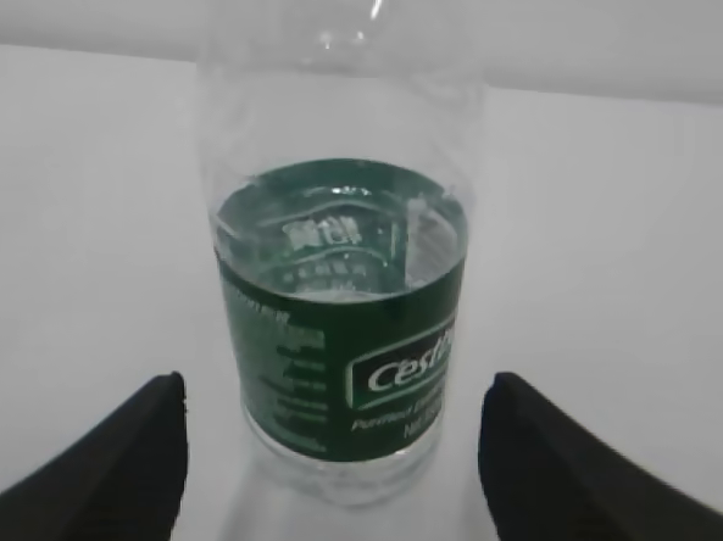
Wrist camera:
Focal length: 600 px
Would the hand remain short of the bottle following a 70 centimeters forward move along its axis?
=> no
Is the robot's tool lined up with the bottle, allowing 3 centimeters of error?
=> yes
